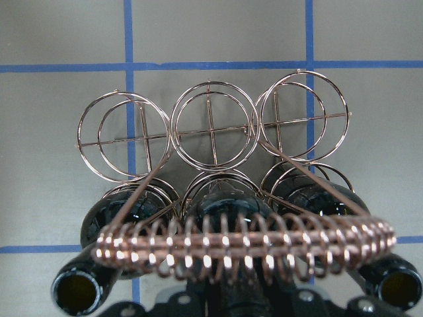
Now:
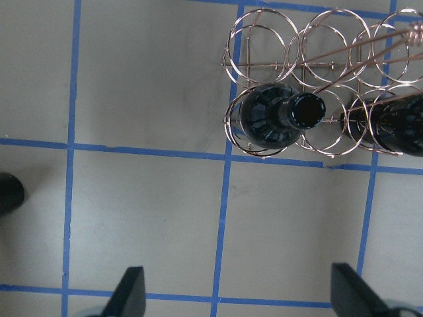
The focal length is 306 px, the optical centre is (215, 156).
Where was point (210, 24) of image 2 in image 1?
[96, 97]
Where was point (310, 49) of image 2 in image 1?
[217, 112]
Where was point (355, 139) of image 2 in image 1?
hidden
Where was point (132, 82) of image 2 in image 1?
[13, 171]
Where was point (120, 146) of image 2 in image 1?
[7, 245]
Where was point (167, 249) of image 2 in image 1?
out of view
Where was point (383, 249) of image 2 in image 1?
out of view
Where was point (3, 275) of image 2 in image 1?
out of view
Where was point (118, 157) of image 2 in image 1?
[6, 258]
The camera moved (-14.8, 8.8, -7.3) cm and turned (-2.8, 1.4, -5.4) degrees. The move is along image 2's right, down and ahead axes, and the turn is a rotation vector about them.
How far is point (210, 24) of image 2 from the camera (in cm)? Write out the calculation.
Same point in image 1: (96, 97)
Lens distortion: small
Without the rotation = (96, 97) rotated by (2.8, -1.4, 5.4) degrees = (93, 69)
Parallax in x = 93 - 210 = -117 px
Pixels from centre = 93 - 215 = -122 px
Depth = (focal length * move right - pixels from centre * move ahead) / parallax = (306 * (-14.8) - (-122) * (-7.3)) / (-117) = (-4528.8 - 890.6) / (-117) = -5419.4 / (-117) = 46.3 cm
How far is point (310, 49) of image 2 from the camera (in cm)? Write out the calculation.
Same point in image 1: (217, 112)
Lens distortion: small
Without the rotation = (217, 112) rotated by (2.8, -1.4, 5.4) degrees = (214, 97)
Parallax in x = 214 - 310 = -96 px
Pixels from centre = 214 - 215 = -1 px
Depth = (focal length * move right - pixels from centre * move ahead) / parallax = (306 * (-14.8) - (-1) * (-7.3)) / (-96) = (-4528.8 - 7.3) / (-96) = -4536.1 / (-96) = 47.3 cm
